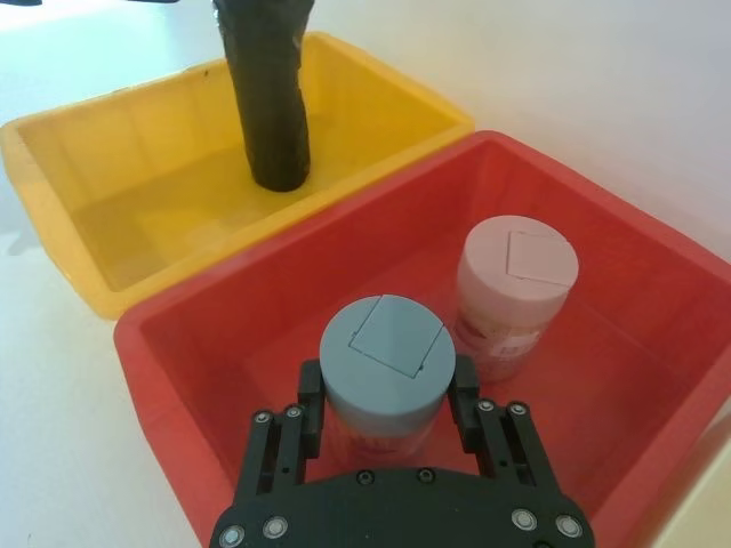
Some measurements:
**Point to the grey-capped jar, then give the depth in centimetres.**
(384, 365), 14.7 cm

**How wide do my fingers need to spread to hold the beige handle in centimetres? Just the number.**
No beige handle in view.

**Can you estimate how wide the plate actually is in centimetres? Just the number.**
No plate in this image.

